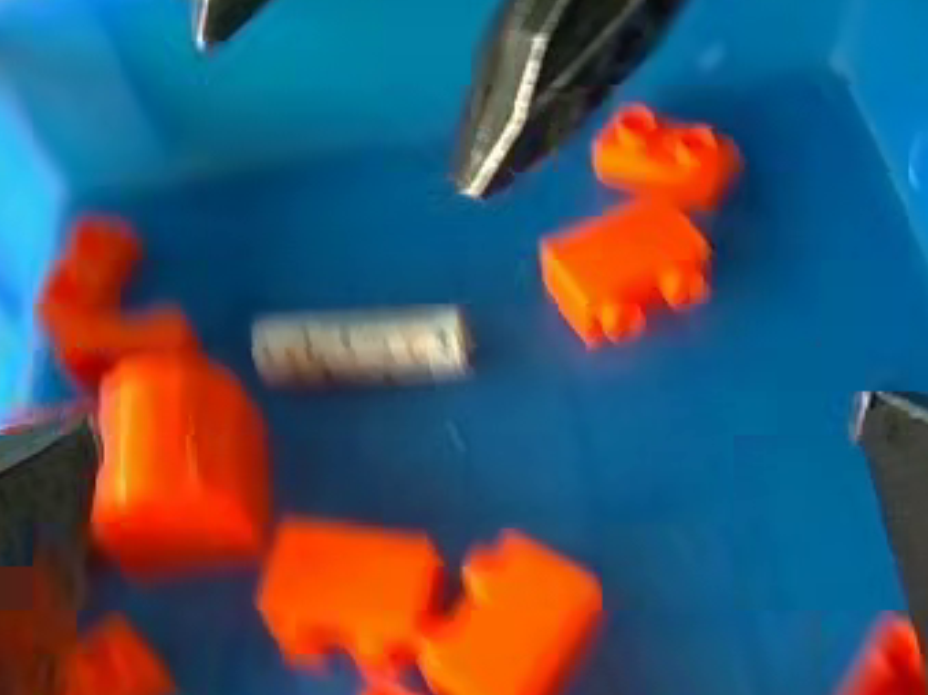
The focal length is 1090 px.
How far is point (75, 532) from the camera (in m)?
0.09
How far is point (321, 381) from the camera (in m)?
0.24
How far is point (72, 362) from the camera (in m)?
0.25
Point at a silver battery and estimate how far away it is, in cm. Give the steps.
Pixel: (362, 343)
Edges: (252, 352), (468, 341)
Apparent size = √((468 − 252)² + (352 − 341)²) = 216 px
True size ≈ 4.7 cm
Depth = focal length × true size ÷ apparent size = 1090 × 4.7 ÷ 216 = 23.7 cm
